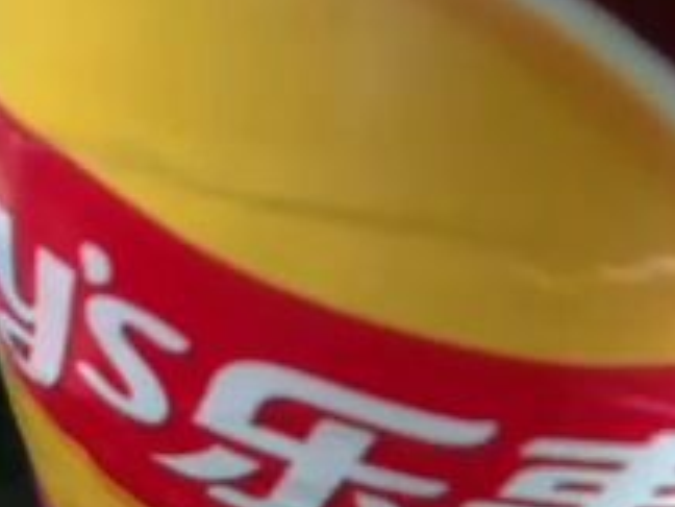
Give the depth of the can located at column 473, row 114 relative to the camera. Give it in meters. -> 0.041 meters.
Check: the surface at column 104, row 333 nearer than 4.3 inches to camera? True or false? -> True.
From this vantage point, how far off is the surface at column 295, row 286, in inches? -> Around 1.9 inches.
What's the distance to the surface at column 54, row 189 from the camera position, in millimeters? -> The depth is 49 millimeters.
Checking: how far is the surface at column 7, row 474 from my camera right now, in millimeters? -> The surface at column 7, row 474 sits about 86 millimeters away.
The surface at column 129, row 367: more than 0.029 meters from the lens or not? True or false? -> True.
